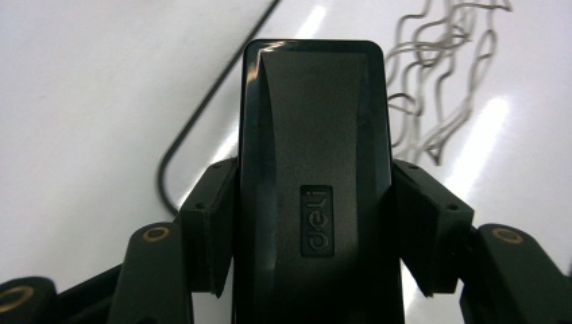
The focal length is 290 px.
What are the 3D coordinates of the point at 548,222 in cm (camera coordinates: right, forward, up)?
(10.2, 11.2, -2.3)

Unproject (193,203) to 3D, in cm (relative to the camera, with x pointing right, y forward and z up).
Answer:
(-2.1, 6.7, -1.0)

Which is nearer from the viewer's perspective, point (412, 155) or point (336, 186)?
point (336, 186)

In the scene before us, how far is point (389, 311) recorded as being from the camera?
2.83 inches

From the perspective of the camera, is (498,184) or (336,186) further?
(498,184)

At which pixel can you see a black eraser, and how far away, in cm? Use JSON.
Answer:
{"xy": [315, 188], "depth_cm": 7.8}

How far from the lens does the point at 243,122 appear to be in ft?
0.276

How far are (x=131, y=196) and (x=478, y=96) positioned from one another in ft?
0.508

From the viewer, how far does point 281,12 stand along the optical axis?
0.455 ft

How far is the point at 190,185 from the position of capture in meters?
0.121

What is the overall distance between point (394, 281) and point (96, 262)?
0.114 metres

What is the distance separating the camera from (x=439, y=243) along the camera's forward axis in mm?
64

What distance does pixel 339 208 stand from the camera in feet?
0.253

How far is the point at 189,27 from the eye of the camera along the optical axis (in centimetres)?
14.3

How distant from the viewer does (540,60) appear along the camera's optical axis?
12.8 cm

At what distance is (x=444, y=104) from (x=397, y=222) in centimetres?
7.3

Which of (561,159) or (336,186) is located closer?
(336,186)

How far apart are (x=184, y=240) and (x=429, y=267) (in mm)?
56
